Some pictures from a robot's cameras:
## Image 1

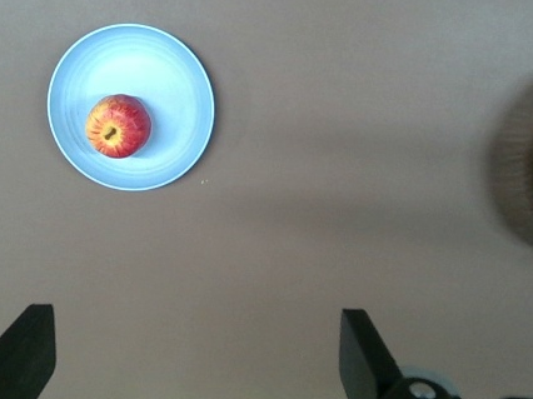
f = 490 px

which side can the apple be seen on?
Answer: Left
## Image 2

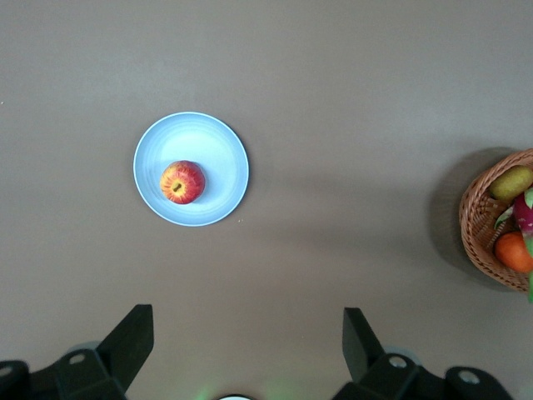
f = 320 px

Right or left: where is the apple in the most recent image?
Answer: Left
